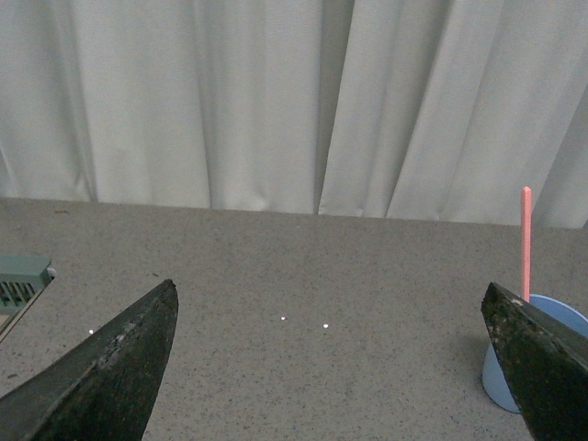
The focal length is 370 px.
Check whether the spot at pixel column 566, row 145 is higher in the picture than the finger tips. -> yes
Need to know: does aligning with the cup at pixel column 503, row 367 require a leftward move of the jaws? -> no
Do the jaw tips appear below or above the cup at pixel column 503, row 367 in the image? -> above
